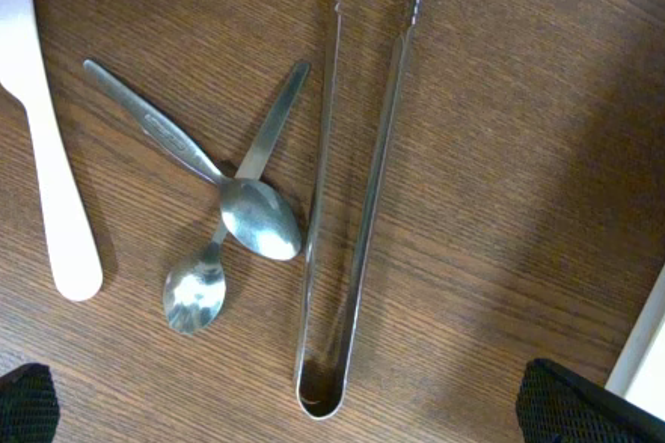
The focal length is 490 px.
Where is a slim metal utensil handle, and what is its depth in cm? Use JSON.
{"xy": [321, 409], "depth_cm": 22.9}
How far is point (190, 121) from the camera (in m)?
0.231
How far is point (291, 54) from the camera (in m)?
0.234
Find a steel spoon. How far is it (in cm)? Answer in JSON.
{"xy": [257, 213], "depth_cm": 22.0}
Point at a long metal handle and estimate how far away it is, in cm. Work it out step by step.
Pixel: (160, 128)
Endpoints: (85, 60), (220, 183)
Apparent size = sqrt((220 - 85)^2 + (183 - 60)^2) = 183 px
True size: about 8.6 cm
Depth = focal length * true size / apparent size = 490 * 8.6 / 183 = 23.0 cm
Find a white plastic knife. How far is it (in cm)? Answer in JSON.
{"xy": [20, 68], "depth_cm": 22.6}
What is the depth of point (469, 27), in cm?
23.7
